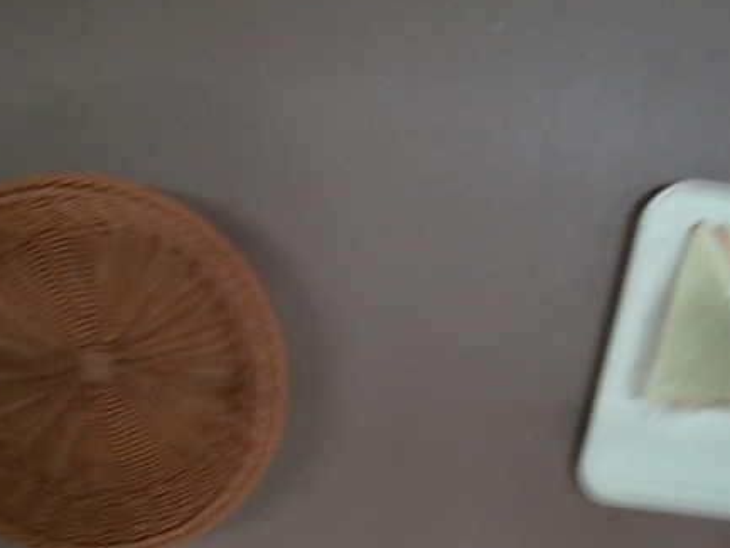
Where along the depth axis is point x=574, y=167, counting from the camera (metres)? Roughly is fine.
0.51
Find the distance between point x=75, y=184 and the camera. Give it in metres. Roughly is fine.
0.46
How far apart, point to point, are point x=29, y=503 and point x=574, y=167 (metres)? Roughly is fine.
0.50
Does point x=150, y=462 sit beyond the 1 metre mark from the camera?
No.
Quick one: depth of point x=147, y=467 (metres)? Roughly is fine.
0.51
Quick sanity check: point x=149, y=434 more than 0.2 metres out from the camera?
Yes.
